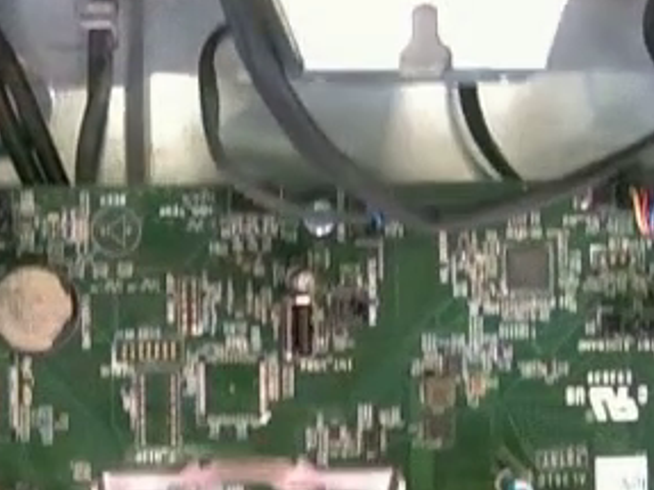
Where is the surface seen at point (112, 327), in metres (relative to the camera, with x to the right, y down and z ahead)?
(-0.053, 0.020, 0.219)

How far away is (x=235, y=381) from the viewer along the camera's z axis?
0.222 metres

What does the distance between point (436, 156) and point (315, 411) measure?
7.4cm

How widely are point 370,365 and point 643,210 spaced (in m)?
0.072

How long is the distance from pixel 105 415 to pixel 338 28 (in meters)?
0.119

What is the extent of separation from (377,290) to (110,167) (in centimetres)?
7.6

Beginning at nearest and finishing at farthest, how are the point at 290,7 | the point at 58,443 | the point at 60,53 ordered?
1. the point at 290,7
2. the point at 58,443
3. the point at 60,53

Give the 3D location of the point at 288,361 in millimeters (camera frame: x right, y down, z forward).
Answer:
(-10, 29, 224)

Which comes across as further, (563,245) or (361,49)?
(563,245)

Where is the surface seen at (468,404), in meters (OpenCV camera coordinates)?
(0.034, 0.039, 0.229)

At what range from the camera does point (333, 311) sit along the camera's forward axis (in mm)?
225

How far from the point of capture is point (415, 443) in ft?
0.745

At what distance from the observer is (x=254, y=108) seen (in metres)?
0.239

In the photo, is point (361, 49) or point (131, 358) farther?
point (131, 358)

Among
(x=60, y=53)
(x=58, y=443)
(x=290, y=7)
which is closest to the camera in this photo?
(x=290, y=7)

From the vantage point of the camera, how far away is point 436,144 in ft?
0.801

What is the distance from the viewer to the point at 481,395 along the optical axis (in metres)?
0.230

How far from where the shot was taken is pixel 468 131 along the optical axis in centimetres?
23.8

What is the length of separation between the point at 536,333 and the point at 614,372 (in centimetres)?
2.2

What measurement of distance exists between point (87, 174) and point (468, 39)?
118 mm

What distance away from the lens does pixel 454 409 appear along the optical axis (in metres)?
0.229

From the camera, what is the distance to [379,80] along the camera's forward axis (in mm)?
156

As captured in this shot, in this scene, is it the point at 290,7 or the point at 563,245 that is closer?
the point at 290,7
